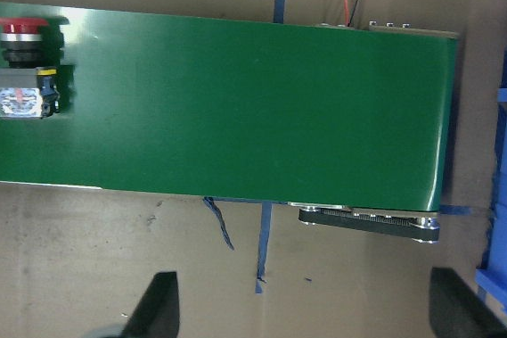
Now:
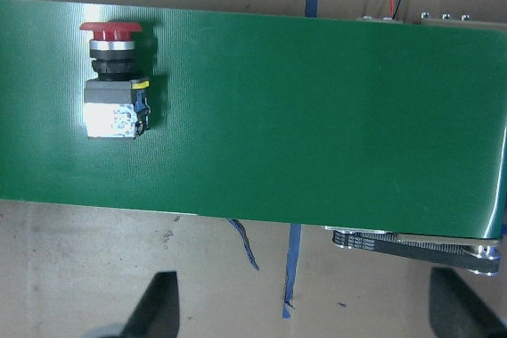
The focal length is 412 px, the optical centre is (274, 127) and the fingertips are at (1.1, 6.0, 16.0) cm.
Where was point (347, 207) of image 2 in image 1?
[308, 185]
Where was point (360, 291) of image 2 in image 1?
[324, 266]
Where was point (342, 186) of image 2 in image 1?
[303, 167]
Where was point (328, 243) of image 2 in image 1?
[295, 222]
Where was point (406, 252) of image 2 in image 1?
[363, 227]
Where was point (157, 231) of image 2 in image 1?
[141, 215]
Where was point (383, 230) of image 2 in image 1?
[340, 205]
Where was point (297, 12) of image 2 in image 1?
[264, 20]
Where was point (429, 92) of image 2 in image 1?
[375, 86]
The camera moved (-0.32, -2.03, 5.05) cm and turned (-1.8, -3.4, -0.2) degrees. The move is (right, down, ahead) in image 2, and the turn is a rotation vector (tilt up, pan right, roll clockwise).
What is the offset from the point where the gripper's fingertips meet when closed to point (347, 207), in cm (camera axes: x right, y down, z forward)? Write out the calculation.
Match in image 1: (308, 185)
Lens distortion: small
Without the rotation = (308, 185) rotated by (1.8, 3.4, 0.2) degrees = (332, 172)
Parallax in y = 172 - 207 = -35 px
Pixels from centre = 172 - 127 = 45 px
Depth = (focal length × move down - pixels from centre × move ahead) / parallax = (412 × (-2.03) - 45 × 5.05) / (-35) = (-836.36 - 227.25) / (-35) = -1063.61 / (-35) = 30.4 cm
Right of the camera = (x - centre x) × depth / focal length = (347 - 274) × 30.4 / 412 = 5.4 cm
Down from the camera = (y - centre y) × depth / focal length = (207 - 127) × 30.4 / 412 = 5.9 cm
Offset = (right, down, depth) - fingertips = (5.4, 5.9, 30.4) - (1.1, 6.0, 16.0) = (4.3, -0.1, 14.4) cm
Would the fingertips close on that exact spot? no
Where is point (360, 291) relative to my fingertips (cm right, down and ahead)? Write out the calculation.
Match in image 1: (324, 266)
Lens distortion: small
Without the rotation = (324, 266) rotated by (1.8, 3.4, 0.2) degrees = (348, 253)
Parallax in y = 253 - 291 = -38 px
Pixels from centre = 253 - 127 = 126 px
Depth = (focal length × move down - pixels from centre × move ahead) / parallax = (412 × (-2.03) - 126 × 5.05) / (-38) = (-836.36 - 636.3) / (-38) = -1472.66 / (-38) = 38.8 cm
Right of the camera = (x - centre x) × depth / focal length = (360 - 274) × 38.8 / 412 = 8.1 cm
Down from the camera = (y - centre y) × depth / focal length = (291 - 127) × 38.8 / 412 = 15.4 cm
Offset = (right, down, depth) - fingertips = (8.1, 15.4, 38.8) - (1.1, 6.0, 16.0) = (7.0, 9.4, 22.8) cm
Would the fingertips close on that exact spot? no
